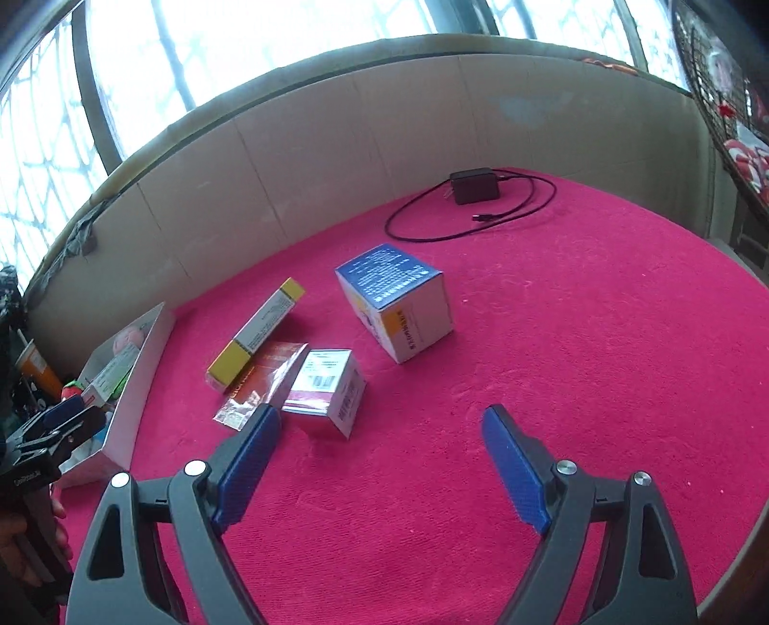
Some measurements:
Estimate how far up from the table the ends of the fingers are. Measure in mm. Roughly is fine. approx. 50 millimetres
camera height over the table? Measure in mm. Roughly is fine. approx. 157 millimetres
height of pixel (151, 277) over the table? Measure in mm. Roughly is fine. approx. 83 millimetres
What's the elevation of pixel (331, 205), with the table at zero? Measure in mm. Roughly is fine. approx. 33 millimetres
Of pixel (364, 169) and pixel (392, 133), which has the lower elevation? pixel (364, 169)
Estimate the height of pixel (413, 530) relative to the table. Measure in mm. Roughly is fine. approx. 0 millimetres
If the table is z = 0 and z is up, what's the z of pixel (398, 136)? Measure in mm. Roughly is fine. approx. 109 millimetres
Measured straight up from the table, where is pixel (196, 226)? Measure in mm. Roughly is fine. approx. 113 millimetres
